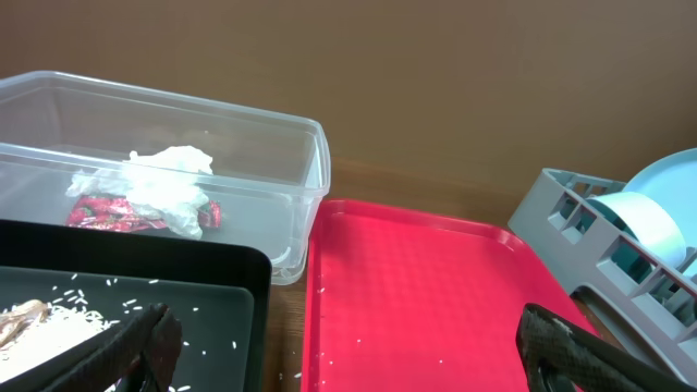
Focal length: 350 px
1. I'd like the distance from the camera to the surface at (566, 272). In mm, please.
approximately 434mm
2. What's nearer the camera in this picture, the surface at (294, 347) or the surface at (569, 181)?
the surface at (294, 347)
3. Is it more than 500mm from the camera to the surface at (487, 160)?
yep
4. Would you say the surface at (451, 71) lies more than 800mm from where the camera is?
nope
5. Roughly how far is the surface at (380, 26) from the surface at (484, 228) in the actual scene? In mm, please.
approximately 331mm
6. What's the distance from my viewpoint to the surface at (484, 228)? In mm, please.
approximately 499mm
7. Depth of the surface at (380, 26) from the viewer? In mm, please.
approximately 524mm
